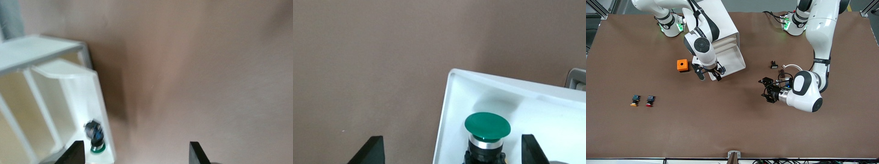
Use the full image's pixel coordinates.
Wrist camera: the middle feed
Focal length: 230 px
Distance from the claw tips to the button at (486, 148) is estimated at 37 mm.
